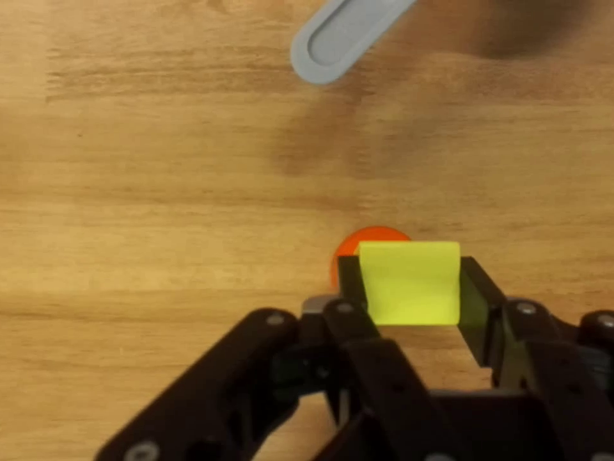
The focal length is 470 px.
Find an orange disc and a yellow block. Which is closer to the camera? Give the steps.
Orange disc: at (377, 232), depth ≈ 18.9 cm
Yellow block: at (410, 269), depth ≈ 15.7 cm
Depths: 15.7 < 18.9
Answer: yellow block
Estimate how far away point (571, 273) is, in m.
0.20
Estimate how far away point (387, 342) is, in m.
0.10
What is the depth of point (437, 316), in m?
0.16
